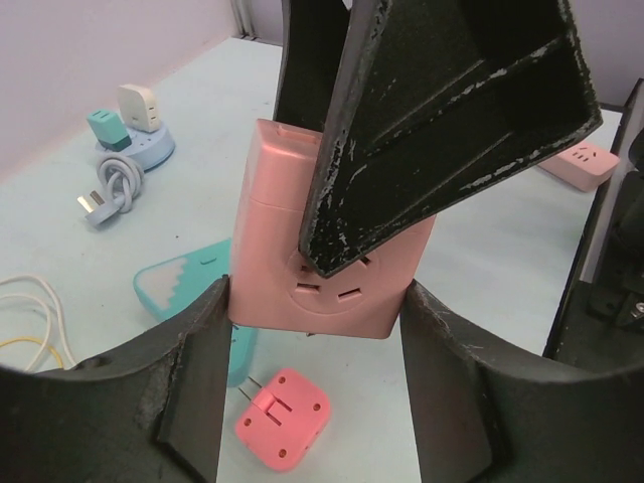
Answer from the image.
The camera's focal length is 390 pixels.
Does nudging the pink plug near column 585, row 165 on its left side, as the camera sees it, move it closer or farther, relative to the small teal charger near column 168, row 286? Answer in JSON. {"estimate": "farther"}
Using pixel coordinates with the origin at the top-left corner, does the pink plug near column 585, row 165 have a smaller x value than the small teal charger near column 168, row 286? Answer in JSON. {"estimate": "no"}
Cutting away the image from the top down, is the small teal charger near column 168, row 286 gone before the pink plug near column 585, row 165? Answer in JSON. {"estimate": "no"}
